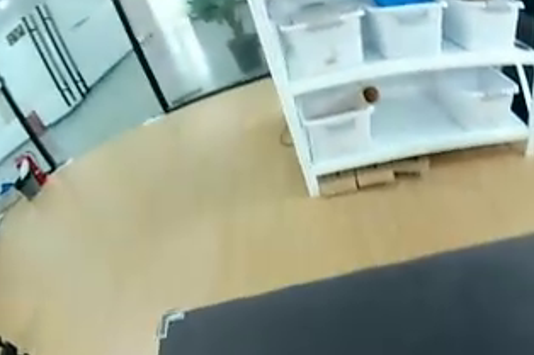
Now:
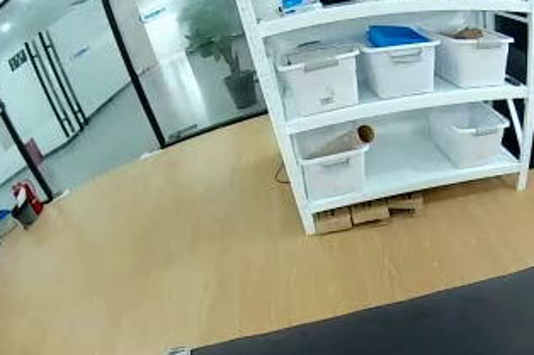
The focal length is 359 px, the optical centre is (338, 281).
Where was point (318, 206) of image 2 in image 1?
[323, 168]
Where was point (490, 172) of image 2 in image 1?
[498, 137]
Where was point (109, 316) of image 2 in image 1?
[113, 283]
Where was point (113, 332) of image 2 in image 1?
[117, 298]
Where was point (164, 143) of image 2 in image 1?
[167, 108]
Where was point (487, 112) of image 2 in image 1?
[496, 77]
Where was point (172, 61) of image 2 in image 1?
[175, 27]
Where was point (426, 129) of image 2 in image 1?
[432, 92]
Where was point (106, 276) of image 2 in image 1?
[109, 242]
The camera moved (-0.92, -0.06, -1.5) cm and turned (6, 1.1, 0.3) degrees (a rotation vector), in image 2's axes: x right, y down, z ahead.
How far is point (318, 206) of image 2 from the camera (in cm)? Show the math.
In image 1: (323, 168)
Lens distortion: small
Without the rotation = (323, 168) rotated by (-6, -1.1, -0.3) degrees = (316, 208)
Disparity in x = 316 − 318 = -2 px, too small to triangulate
Estimated depth ≈ 157.7 cm
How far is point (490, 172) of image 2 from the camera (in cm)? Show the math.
In image 1: (498, 137)
Lens distortion: too large to triangulate
Estimated depth ≈ 156.5 cm
